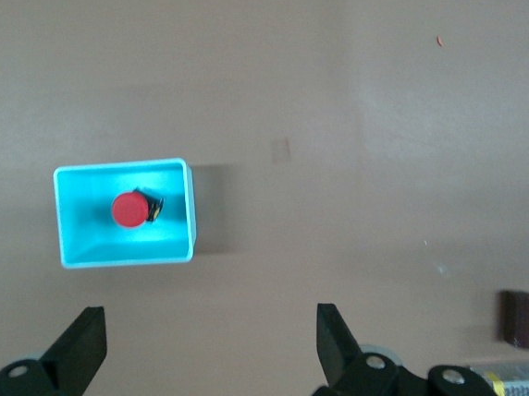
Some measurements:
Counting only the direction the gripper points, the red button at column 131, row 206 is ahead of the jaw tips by 0.21 m.
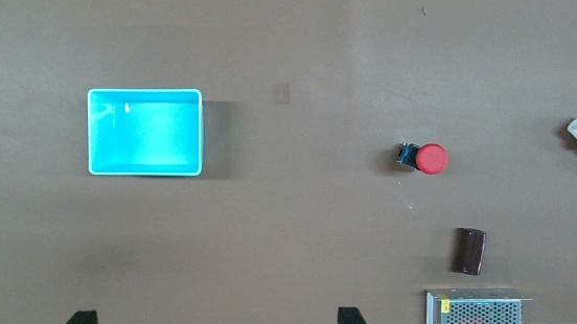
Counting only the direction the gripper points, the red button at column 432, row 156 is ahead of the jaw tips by 0.34 m.
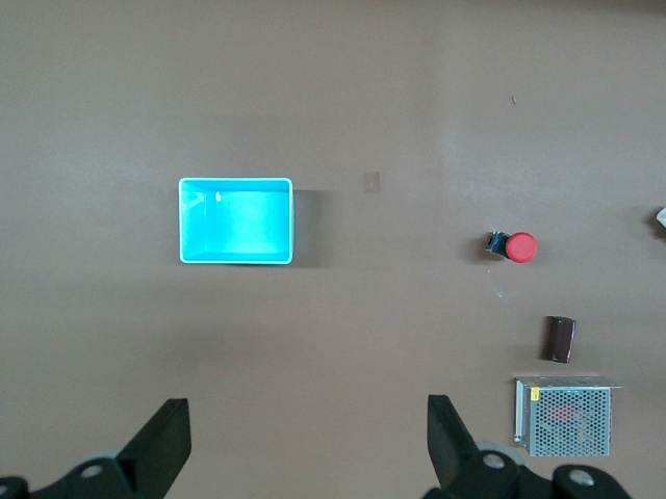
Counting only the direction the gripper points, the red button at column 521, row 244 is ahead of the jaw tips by 0.34 m.
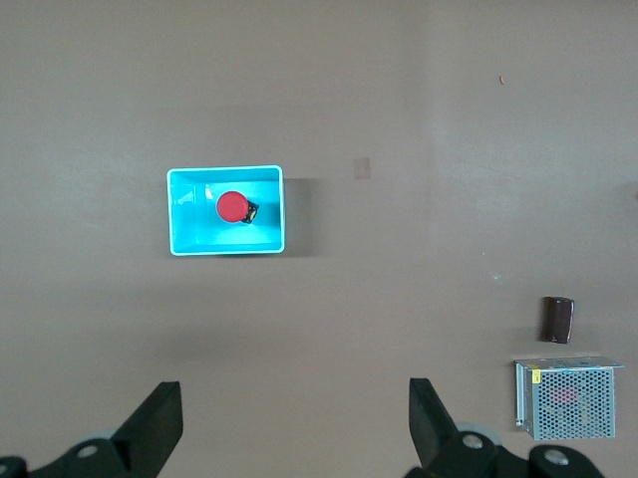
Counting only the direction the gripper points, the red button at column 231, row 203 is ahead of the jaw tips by 0.32 m.
